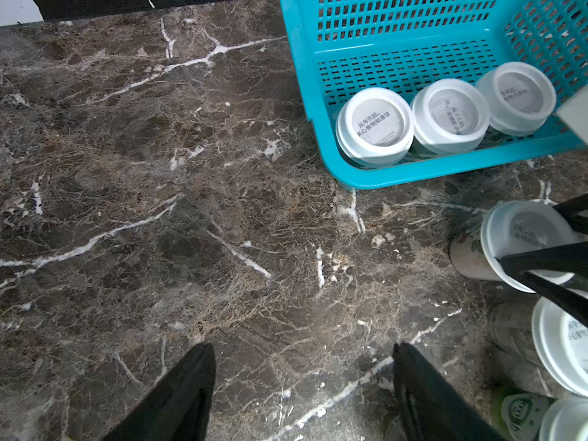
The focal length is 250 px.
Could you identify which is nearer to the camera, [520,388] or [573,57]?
[520,388]

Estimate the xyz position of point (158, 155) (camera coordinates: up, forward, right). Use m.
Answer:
(0.072, 0.297, -0.159)

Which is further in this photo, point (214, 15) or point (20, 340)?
point (214, 15)

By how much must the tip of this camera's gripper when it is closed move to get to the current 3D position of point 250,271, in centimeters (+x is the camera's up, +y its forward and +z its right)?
(-0.1, 16.8, -5.0)

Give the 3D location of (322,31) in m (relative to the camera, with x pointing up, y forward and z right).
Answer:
(0.228, 0.311, 0.038)

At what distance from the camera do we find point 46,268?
0.26m

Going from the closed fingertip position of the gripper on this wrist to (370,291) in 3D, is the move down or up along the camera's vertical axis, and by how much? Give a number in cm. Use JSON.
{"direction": "down", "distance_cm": 2.2}

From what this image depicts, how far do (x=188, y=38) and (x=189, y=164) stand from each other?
18.2 cm

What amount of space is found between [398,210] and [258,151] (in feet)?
0.58

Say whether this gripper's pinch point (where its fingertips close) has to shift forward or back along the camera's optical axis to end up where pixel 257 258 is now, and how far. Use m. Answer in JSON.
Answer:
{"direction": "forward", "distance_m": 0.171}

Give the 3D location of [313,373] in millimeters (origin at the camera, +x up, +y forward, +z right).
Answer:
(-137, 239, 19)

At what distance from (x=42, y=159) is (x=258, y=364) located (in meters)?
0.33

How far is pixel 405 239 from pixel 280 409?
203 mm

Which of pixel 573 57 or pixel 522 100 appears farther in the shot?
pixel 573 57

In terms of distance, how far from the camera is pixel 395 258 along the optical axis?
26.7cm

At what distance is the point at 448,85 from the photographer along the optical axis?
0.746ft

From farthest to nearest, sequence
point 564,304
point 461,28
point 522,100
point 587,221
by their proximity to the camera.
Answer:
point 461,28 > point 522,100 > point 587,221 > point 564,304

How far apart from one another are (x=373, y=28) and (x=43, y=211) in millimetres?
447

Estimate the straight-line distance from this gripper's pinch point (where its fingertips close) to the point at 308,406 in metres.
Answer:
0.18

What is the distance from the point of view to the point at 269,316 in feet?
0.83

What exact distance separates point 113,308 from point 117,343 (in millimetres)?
31

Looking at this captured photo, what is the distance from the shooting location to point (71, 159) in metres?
0.30

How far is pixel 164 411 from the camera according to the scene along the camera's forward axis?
0.220 feet

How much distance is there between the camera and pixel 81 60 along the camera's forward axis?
0.33m

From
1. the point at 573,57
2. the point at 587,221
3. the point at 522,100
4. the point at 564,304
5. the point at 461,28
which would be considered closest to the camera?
the point at 564,304

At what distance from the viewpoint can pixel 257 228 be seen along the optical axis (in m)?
0.28

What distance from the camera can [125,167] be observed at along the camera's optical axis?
294 mm
